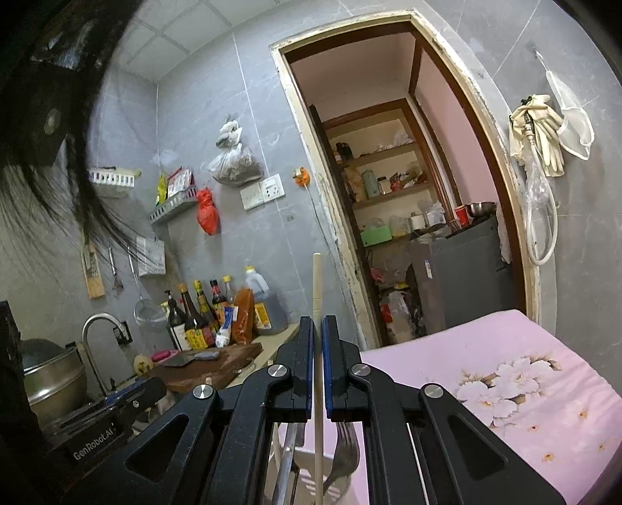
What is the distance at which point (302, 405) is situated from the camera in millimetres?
68

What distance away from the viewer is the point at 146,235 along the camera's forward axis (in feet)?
2.807

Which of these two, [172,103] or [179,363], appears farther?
[172,103]

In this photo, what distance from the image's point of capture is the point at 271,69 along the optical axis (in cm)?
77.9

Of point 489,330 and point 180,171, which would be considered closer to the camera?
point 489,330

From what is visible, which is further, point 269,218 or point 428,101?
point 428,101

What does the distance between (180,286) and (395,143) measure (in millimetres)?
1964

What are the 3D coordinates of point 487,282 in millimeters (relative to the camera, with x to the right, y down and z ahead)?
(903, 102, 990)

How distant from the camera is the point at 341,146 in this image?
1.954m

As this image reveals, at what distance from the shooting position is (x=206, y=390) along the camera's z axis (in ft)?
0.224

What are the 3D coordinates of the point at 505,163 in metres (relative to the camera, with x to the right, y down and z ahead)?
(0.712, -0.366, 0.609)

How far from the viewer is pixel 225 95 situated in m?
0.840

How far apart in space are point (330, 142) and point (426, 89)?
3.439ft

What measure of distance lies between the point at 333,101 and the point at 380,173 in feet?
2.691

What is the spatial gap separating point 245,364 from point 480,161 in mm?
1484

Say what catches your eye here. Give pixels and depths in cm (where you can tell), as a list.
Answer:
- pale wooden chopstick (317,283)
- fork (344,446): 10.1 cm
- white holder (306,466): 12.2 cm

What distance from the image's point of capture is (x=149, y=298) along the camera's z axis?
31.18 inches

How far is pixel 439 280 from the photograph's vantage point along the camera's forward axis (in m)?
1.050
